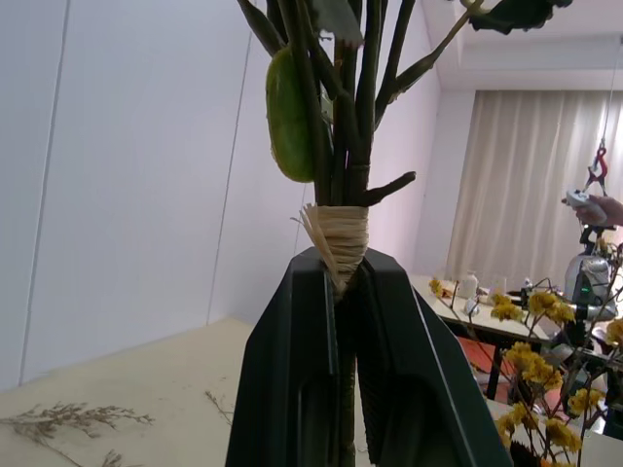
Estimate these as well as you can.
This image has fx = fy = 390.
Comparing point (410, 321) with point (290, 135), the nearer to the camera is point (410, 321).
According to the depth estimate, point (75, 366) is 56.1cm from the camera.
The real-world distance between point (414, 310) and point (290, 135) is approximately 4.8cm.
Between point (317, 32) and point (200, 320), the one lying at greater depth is point (200, 320).
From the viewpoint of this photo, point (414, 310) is 6.8cm away.
